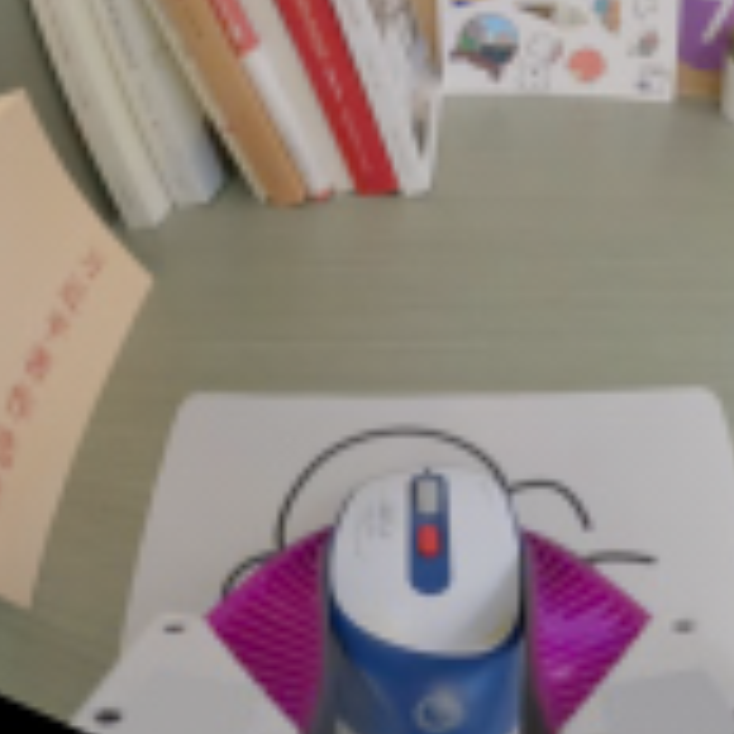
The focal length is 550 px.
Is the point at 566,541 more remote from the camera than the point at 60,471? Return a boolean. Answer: False
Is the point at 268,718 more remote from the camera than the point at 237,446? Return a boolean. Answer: False
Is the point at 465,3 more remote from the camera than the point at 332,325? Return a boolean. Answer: True
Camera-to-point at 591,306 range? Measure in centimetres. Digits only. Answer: 26.8
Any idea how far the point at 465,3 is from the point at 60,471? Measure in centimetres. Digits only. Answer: 43.5
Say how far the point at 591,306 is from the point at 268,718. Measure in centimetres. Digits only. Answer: 24.9
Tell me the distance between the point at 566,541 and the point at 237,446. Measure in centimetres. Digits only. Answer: 14.7
